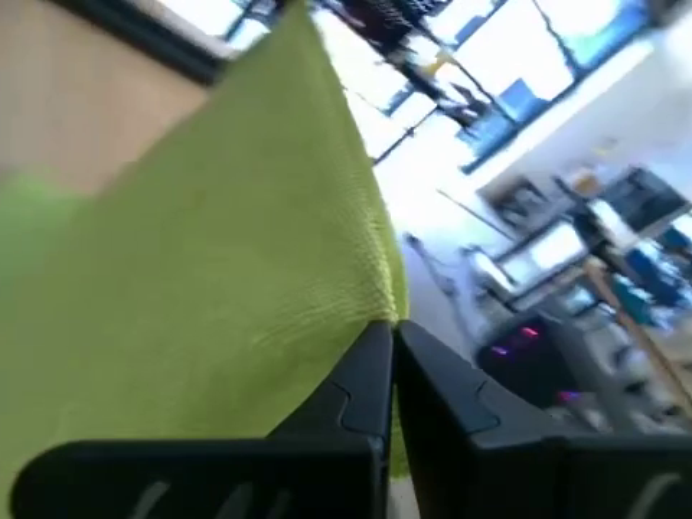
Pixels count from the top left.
Question: What's the spatial distance between the spot at x=537, y=247 and the spot at x=421, y=352? Measure in m. No need to be exact.
Answer: 4.0 m

Question: What's the spatial distance between the spot at x=65, y=87 and the spot at x=479, y=339? Measure in m. No need to be exact.
Answer: 2.7 m

Question: What's the spatial distance between the spot at x=476, y=23 and the spot at x=528, y=160? Measure in m. No need to be exact.
Answer: 1.3 m

Question: For the spot at x=476, y=23 and the spot at x=479, y=339, whose distance to the camera is larger?
Answer: The spot at x=476, y=23

Question: Would you say the spot at x=421, y=352 or the spot at x=537, y=247 is farther from the camera?
Answer: The spot at x=537, y=247

Question: What is the depth value of the spot at x=528, y=160? Measure in m. No need to be exact.
Answer: 4.0 m

Question: which is deeper the spot at x=551, y=64 or the spot at x=65, y=87
Answer: The spot at x=551, y=64

